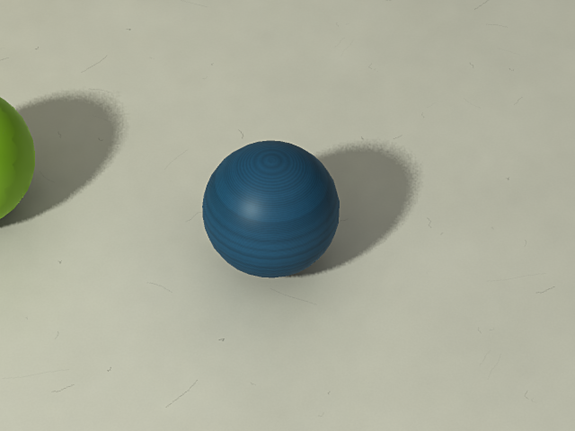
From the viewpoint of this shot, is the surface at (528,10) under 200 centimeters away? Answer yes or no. yes
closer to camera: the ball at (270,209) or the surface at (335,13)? the ball at (270,209)
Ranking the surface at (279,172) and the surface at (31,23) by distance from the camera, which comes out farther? the surface at (31,23)
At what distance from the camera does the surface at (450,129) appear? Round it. about 64 centimeters
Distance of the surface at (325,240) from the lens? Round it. about 55 centimeters
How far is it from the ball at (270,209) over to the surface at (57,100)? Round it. about 16 centimeters
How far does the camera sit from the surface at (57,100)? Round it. about 65 centimeters
